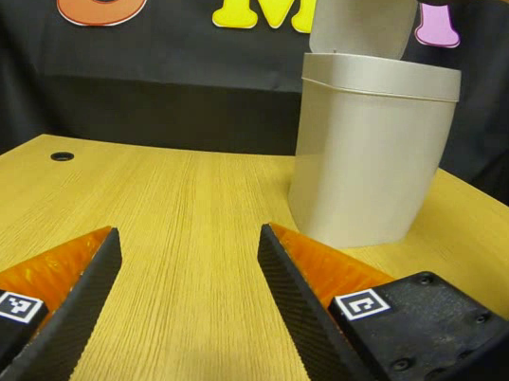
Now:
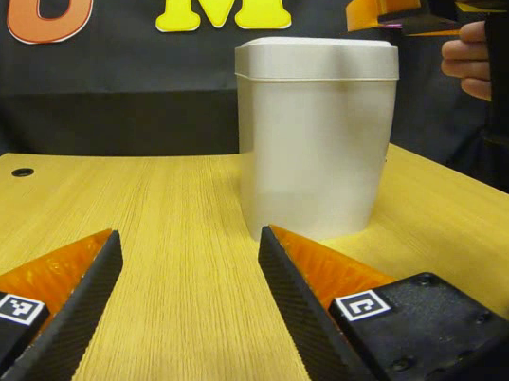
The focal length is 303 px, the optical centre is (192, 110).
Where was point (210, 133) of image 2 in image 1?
[257, 132]
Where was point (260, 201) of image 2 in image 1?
[316, 206]
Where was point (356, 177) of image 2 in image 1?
[405, 190]
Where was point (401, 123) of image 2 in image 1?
hidden
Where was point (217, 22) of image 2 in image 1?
[274, 22]
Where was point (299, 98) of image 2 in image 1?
[366, 109]
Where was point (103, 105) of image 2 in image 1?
[151, 95]
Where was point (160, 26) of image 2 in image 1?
[217, 20]
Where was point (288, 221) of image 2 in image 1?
[338, 227]
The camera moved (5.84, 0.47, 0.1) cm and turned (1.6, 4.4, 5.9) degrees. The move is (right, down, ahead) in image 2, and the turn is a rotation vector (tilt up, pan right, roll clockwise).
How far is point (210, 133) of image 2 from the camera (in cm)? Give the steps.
Match in image 1: (257, 132)
Lens distortion: small
Without the rotation = (257, 132) rotated by (-1.6, -4.4, -5.9) degrees = (235, 135)
Shift in x = 235 − 210 = 25 px
Pixels from centre = 235 − 192 = 43 px
Depth = (focal length × move right − pixels from centre × move ahead) ÷ shift = (303 × 5.84 − 43 × 0.1) ÷ 25 = (1769.52 − 4.3) ÷ 25 = 1765.22 ÷ 25 = 70.6 cm
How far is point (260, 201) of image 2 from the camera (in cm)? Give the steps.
Match in image 1: (316, 206)
Lens distortion: too large to triangulate
Estimated depth ≈ 33.6 cm
